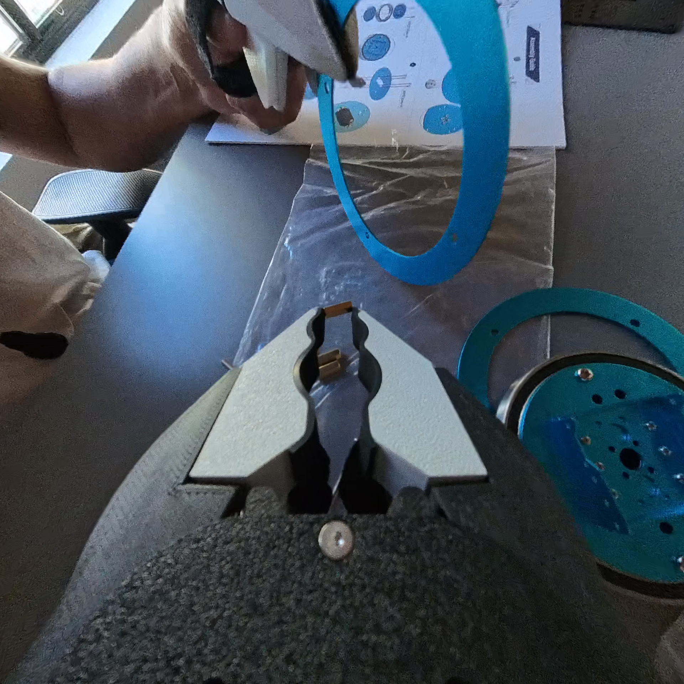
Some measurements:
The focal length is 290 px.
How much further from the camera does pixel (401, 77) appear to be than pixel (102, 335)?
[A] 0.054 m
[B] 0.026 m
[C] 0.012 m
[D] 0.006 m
[A] 0.054 m

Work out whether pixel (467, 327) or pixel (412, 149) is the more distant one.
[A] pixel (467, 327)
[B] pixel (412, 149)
[B] pixel (412, 149)

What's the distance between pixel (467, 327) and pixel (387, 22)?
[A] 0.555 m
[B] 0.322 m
[B] 0.322 m

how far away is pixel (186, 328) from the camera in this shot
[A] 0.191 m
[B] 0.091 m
[A] 0.191 m

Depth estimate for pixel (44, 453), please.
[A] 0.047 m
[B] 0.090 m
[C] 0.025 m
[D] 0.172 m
[D] 0.172 m

